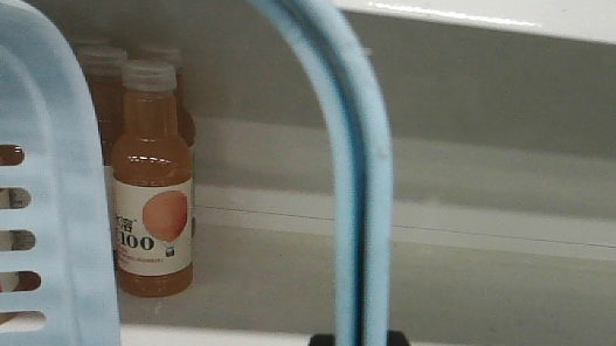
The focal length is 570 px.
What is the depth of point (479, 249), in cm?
62.8
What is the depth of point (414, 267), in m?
0.58
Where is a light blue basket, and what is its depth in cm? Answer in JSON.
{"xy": [53, 311], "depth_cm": 21.8}
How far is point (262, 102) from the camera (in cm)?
56.1
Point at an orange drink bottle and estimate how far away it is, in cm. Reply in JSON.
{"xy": [153, 182], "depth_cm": 44.5}
